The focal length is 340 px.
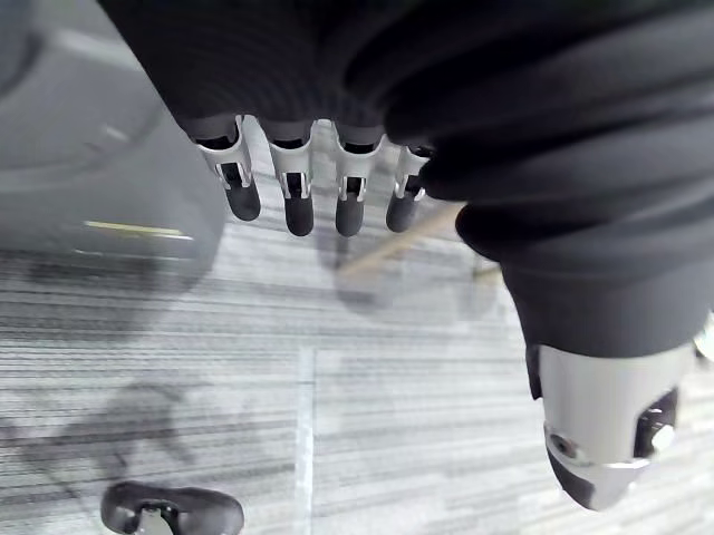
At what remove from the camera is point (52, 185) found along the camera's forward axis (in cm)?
27.9

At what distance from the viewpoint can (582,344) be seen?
86mm

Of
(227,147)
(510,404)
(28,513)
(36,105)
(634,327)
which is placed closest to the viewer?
(634,327)

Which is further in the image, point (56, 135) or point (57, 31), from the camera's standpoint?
point (56, 135)

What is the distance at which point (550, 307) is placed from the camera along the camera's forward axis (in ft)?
0.28

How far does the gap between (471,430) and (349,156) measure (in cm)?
72.0

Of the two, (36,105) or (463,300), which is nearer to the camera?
(36,105)

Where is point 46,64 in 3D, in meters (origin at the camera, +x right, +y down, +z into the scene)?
(-0.164, -0.109, 0.169)

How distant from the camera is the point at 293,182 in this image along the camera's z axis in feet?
0.48

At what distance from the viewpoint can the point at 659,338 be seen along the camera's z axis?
77 mm

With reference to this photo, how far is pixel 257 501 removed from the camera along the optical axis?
0.52 meters

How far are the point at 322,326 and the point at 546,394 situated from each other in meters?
0.53

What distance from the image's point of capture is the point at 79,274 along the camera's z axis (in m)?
0.48

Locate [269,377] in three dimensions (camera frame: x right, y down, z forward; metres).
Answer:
(-0.161, 0.165, 0.561)

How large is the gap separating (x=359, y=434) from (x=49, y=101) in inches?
23.26

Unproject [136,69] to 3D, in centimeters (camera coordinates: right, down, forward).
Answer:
(-12.4, -11.2, 18.2)

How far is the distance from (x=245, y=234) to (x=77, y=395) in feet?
1.06

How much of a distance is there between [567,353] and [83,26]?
0.788ft

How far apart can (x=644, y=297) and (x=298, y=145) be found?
0.11m

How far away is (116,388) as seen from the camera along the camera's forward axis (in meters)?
0.47

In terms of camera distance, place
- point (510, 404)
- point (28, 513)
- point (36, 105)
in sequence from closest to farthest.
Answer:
point (36, 105), point (28, 513), point (510, 404)

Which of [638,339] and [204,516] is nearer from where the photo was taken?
[638,339]

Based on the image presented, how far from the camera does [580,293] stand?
0.08 m
